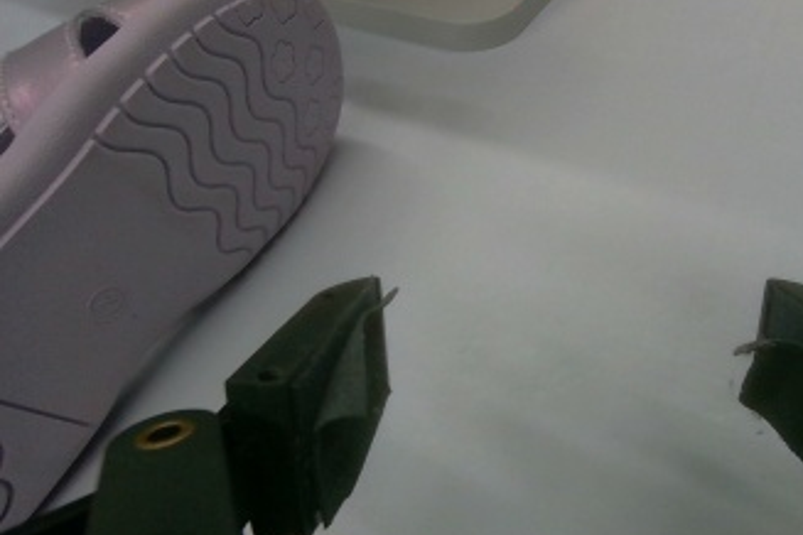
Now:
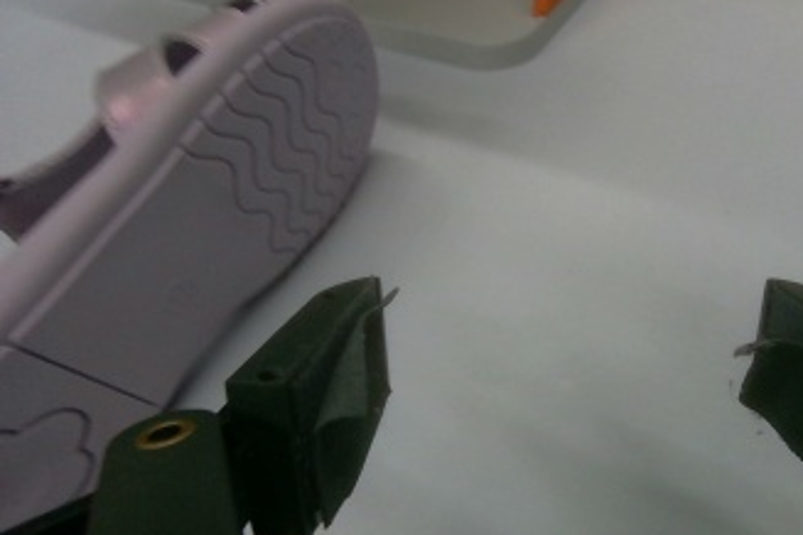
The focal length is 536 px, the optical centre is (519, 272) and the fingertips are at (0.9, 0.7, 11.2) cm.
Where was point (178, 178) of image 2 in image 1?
[94, 173]
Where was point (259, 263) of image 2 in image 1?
[205, 265]
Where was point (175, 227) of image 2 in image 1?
[95, 228]
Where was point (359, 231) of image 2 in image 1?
[324, 227]
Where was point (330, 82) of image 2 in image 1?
[280, 64]
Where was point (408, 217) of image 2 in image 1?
[376, 211]
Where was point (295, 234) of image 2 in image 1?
[249, 232]
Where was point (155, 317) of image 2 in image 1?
[78, 329]
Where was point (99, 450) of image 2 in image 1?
[19, 476]
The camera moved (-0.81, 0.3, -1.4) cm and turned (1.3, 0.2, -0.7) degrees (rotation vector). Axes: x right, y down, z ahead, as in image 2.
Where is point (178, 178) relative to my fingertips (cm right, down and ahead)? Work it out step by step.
In image 1: (94, 173)
Lens distortion: small
Corrected for the turn = (94, 173) rotated by (-1.3, -0.2, 0.7) degrees = (94, 180)
Shift in x = 94 - 178 = -84 px
Pixels from centre = 94 - 519 = -425 px
Depth = (focal length * move right - pixels from centre * move ahead) / shift = (536 * (-0.81) - (-425) * (-1.4)) / (-84) = (-434.16 - 595) / (-84) = -1029.16 / (-84) = 12.3 cm
Right of the camera = (x - centre x) * depth / focal length = (178 - 519) * 12.3 / 536 = -7.8 cm
Down from the camera = (y - centre y) * depth / focal length = (178 - 272) * 12.3 / 536 = -2.2 cm
Offset = (right, down, depth) - fingertips = (-7.8, -2.2, 12.3) - (0.9, 0.7, 11.2) = (-8.7, -2.9, 1.1) cm
If I closed now, would that point be between the fingertips? no
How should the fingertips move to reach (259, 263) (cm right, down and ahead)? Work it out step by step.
In image 1: (205, 265)
Lens distortion: small
Corrected for the turn = (205, 265) rotated by (-1.3, -0.2, 0.7) degrees = (203, 273)
Shift in x = 203 - 259 = -56 px
Pixels from centre = 203 - 519 = -316 px
Depth = (focal length * move right - pixels from centre * move ahead) / shift = (536 * (-0.81) - (-316) * (-1.4)) / (-56) = (-434.16 - 442.4) / (-56) = -876.56 / (-56) = 15.7 cm
Right of the camera = (x - centre x) * depth / focal length = (259 - 519) * 15.7 / 536 = -7.6 cm
Down from the camera = (y - centre y) * depth / focal length = (263 - 272) * 15.7 / 536 = -0.3 cm
Offset = (right, down, depth) - fingertips = (-7.6, -0.3, 15.7) - (0.9, 0.7, 11.2) = (-8.5, -1.0, 4.5) cm
If I closed now, would that point be between the fingertips? no
